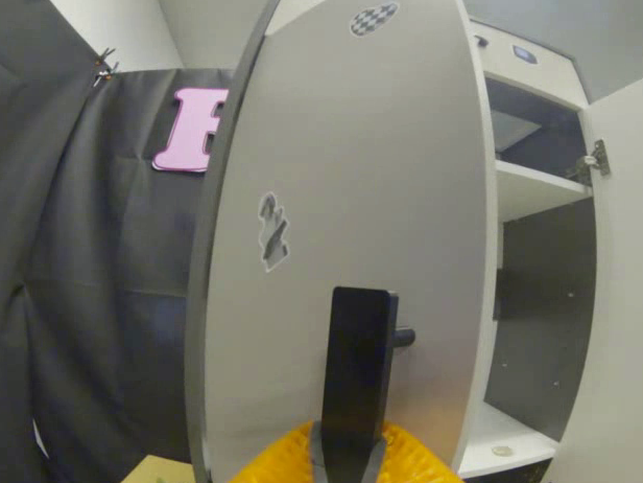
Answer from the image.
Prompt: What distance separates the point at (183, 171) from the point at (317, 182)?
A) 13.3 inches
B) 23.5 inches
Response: A

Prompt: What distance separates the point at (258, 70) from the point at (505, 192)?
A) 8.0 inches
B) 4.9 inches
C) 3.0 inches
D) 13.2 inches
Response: A

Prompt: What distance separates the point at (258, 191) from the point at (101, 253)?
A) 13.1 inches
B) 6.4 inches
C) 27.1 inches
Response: A

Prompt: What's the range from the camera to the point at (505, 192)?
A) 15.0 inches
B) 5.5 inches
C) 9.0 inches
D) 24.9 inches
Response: C

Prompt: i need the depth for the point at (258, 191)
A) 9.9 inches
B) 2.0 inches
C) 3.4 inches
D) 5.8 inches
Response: D

